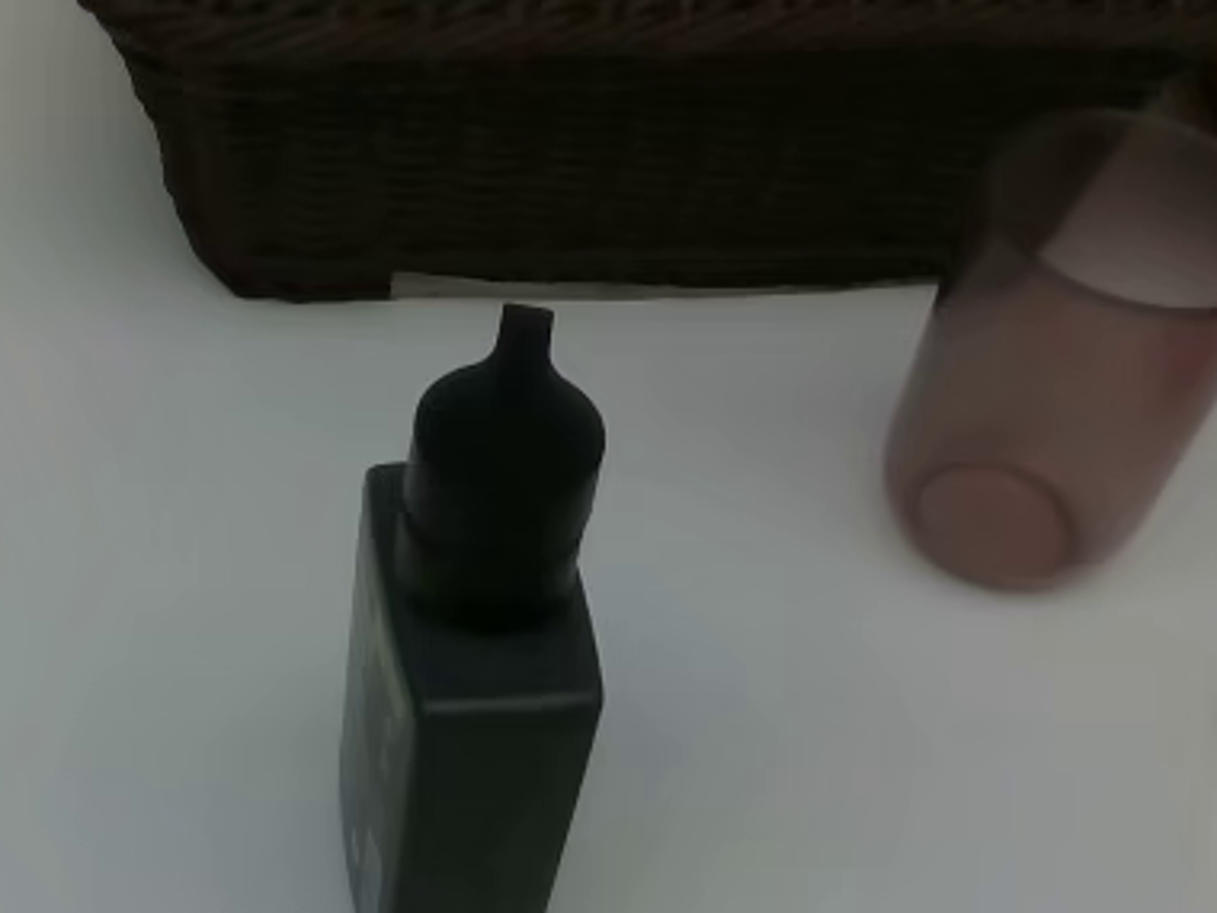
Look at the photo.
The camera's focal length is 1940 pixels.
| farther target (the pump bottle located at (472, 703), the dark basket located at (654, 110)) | dark basket |
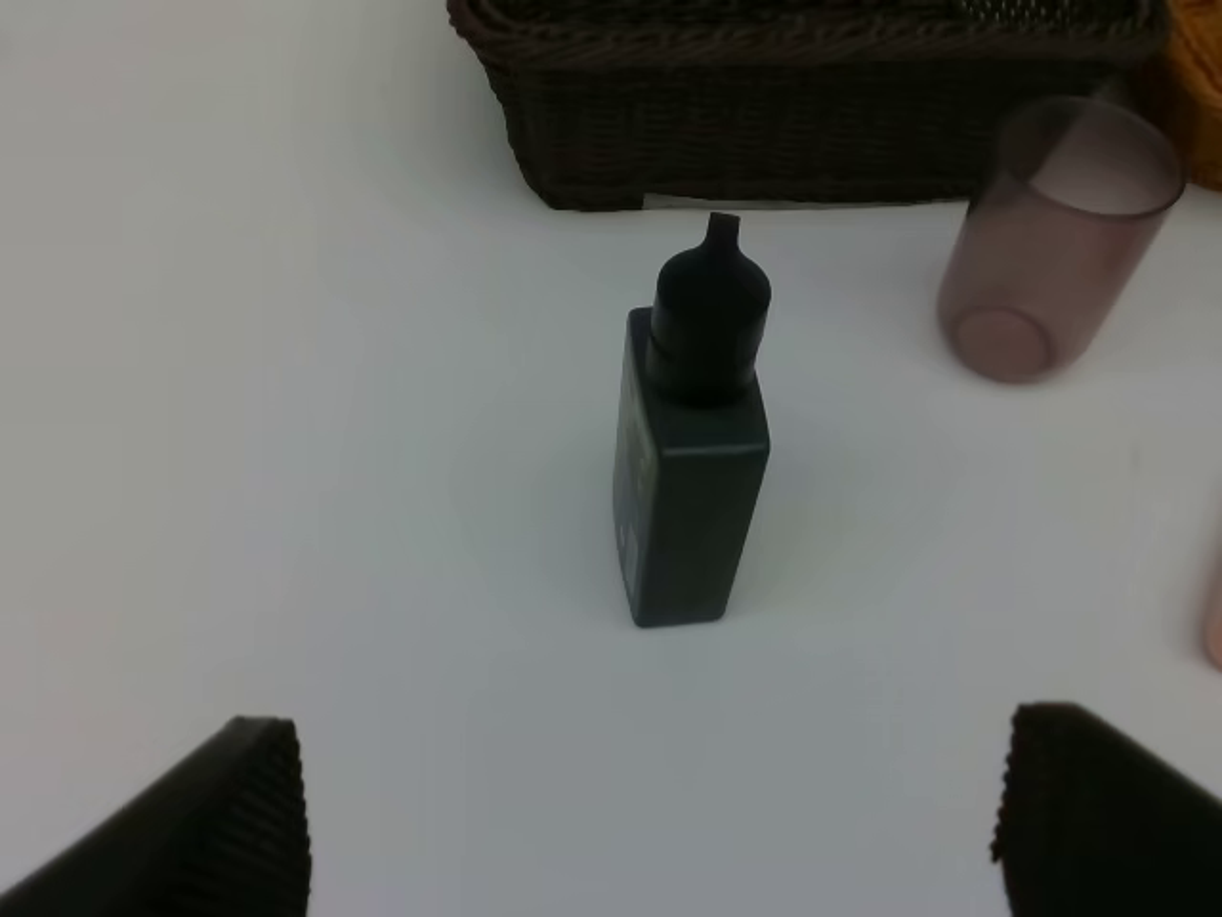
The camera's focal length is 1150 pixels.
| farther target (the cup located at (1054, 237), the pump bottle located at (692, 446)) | cup |
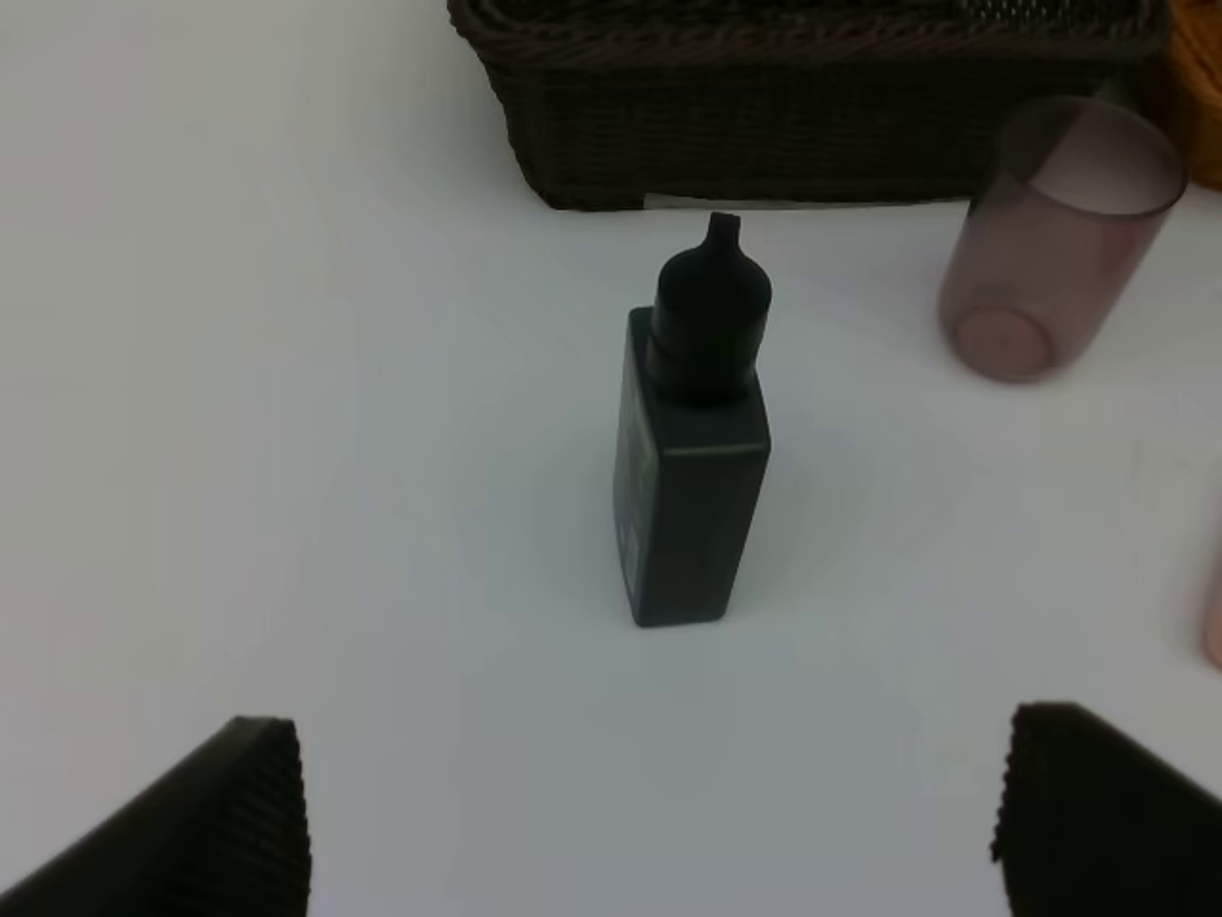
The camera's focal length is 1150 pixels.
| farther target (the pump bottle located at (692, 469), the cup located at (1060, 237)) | cup |
